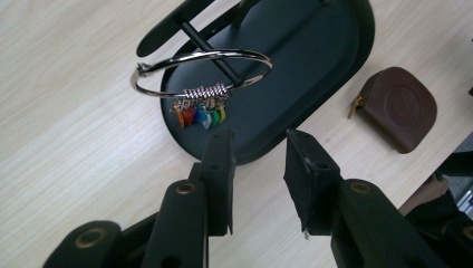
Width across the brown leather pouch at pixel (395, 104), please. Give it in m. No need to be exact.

0.11 metres

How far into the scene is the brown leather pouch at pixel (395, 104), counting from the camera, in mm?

314 millimetres

